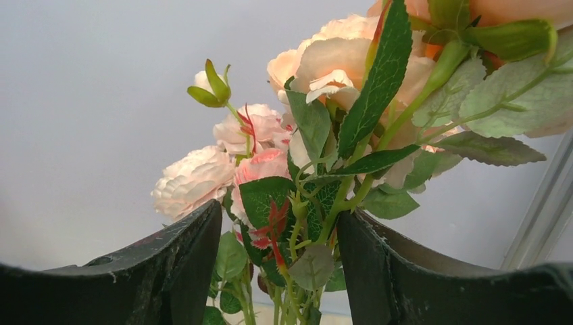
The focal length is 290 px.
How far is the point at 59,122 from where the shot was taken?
479mm

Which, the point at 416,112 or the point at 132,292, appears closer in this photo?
the point at 132,292

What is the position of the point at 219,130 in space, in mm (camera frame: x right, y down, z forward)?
(-58, -30, 254)

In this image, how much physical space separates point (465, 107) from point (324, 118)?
4.7cm

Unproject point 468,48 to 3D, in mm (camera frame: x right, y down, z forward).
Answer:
(60, -38, 96)

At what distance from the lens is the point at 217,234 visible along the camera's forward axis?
0.14 m

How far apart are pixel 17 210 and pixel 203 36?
1.703ft

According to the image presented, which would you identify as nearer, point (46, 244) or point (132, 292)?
point (132, 292)

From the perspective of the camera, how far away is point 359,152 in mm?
110

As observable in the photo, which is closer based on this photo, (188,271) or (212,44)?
(188,271)

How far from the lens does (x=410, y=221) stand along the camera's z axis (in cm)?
47.0

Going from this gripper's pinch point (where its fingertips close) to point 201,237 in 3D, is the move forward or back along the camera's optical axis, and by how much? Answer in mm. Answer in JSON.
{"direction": "back", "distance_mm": 38}

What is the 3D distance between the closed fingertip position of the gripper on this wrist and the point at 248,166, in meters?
0.04

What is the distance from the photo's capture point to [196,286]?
10.6cm

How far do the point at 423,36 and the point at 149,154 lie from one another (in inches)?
18.47

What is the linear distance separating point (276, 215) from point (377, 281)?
0.06 metres

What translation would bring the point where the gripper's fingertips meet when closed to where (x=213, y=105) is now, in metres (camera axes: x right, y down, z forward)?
(-0.057, -0.069, 0.093)

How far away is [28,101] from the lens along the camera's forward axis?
0.47 metres

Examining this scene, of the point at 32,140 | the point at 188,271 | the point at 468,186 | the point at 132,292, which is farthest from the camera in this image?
the point at 32,140

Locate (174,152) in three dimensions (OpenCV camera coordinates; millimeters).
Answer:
(-183, -19, 476)

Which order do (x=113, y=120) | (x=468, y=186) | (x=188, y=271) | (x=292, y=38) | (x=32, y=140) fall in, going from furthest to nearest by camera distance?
(x=32, y=140)
(x=113, y=120)
(x=468, y=186)
(x=292, y=38)
(x=188, y=271)

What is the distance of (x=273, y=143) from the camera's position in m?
0.25

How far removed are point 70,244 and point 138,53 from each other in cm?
42.6

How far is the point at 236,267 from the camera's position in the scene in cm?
24.1

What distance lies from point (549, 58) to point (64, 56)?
55.3cm

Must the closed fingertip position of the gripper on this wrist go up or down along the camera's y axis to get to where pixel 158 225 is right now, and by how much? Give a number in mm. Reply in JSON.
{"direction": "down", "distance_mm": 93}

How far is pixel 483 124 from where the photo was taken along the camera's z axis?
96 millimetres
